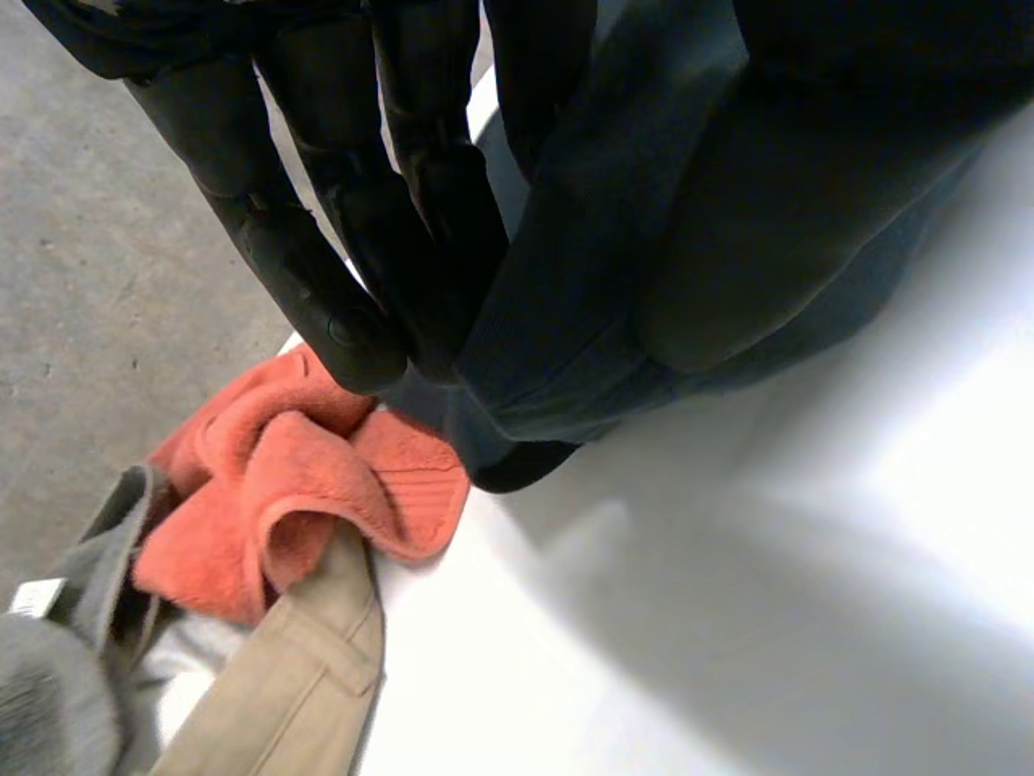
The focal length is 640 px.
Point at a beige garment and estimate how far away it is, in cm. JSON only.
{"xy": [277, 681], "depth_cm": 26.6}
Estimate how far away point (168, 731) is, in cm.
29.5
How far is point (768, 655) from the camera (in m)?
0.195
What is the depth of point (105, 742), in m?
0.277
